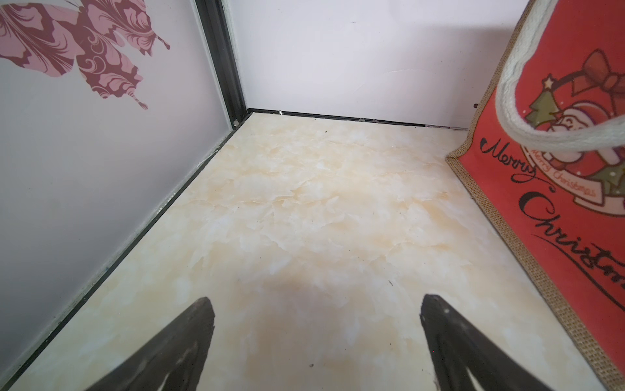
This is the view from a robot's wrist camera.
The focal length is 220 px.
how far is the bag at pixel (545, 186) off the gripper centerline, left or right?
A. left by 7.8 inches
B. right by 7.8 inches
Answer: B.
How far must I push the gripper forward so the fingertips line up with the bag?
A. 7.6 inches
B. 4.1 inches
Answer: B.
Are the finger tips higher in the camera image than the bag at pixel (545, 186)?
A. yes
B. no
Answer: B.
